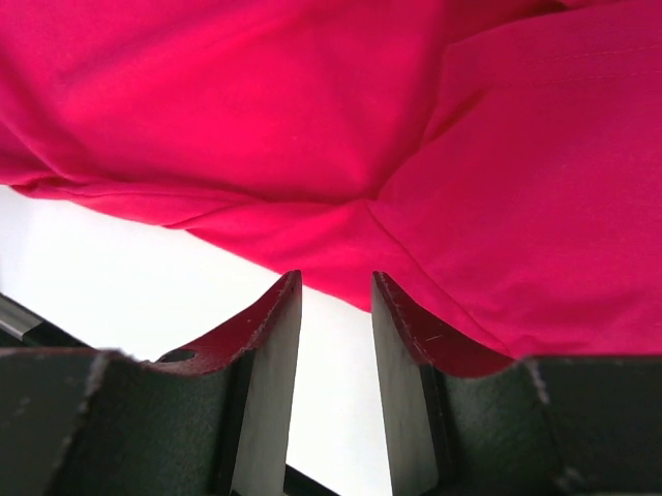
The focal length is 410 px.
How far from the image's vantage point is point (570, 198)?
0.166m

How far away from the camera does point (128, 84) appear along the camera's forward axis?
237 millimetres

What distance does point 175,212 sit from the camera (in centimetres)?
23.8

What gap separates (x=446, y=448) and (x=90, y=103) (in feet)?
0.934

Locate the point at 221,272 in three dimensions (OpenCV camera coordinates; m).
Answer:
(-0.078, 0.023, 0.279)

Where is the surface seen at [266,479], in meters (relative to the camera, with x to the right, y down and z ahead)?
(-0.015, 0.056, 0.090)

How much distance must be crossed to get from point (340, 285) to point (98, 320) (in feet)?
0.835

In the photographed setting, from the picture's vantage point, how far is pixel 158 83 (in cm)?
22.6

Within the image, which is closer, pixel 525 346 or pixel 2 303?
pixel 525 346

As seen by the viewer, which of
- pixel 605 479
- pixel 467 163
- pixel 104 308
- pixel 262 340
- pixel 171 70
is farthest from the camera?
pixel 104 308

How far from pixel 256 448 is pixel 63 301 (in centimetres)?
36.0

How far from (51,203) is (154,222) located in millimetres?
124

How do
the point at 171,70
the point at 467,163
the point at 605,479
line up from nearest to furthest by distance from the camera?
the point at 605,479 → the point at 467,163 → the point at 171,70

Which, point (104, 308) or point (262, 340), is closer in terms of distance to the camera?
point (262, 340)

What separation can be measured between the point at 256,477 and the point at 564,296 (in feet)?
0.524

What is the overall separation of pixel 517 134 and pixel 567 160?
0.024 meters

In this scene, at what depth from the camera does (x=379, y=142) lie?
0.606 ft

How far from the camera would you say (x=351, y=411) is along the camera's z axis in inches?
11.36

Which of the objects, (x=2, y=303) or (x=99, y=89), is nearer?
(x=99, y=89)

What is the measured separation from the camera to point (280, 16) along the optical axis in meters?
0.180

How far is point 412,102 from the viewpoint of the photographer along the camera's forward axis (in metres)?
0.172

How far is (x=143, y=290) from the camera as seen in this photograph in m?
0.314

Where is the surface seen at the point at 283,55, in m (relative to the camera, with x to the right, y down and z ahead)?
(-0.023, -0.087, 0.187)
